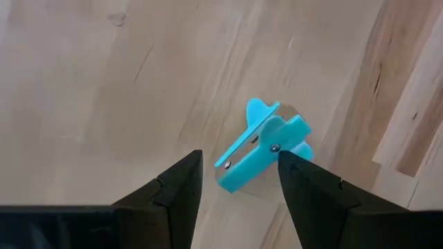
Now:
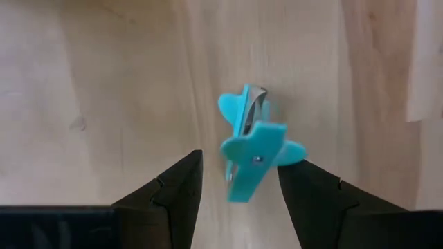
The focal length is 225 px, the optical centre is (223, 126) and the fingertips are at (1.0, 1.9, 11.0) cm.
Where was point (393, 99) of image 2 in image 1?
[370, 138]
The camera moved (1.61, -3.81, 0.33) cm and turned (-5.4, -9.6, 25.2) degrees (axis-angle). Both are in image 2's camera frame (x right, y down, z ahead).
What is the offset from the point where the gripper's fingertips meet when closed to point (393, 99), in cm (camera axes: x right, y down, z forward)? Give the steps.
In image 1: (370, 138)
Lens distortion: small
Without the rotation = (370, 138) rotated by (5.4, 9.6, -25.2) degrees = (417, 35)
Shift in y = 35 - 99 = -64 px
Pixels from centre = 35 - 126 = -91 px
Depth = (focal length * move down - pixels from centre * move ahead) / shift = (225 * (-3.81) - (-91) * 0.33) / (-64) = (-857.25 - (-30.03)) / (-64) = -827.22 / (-64) = 12.9 cm
Right of the camera: about 9.9 cm
Down from the camera: about -1.6 cm
From the fingertips = (right, down, depth) - fingertips = (9.9, -1.6, 12.9) - (1.0, 1.9, 11.0) = (8.9, -3.5, 1.9) cm
Between the fingers? no
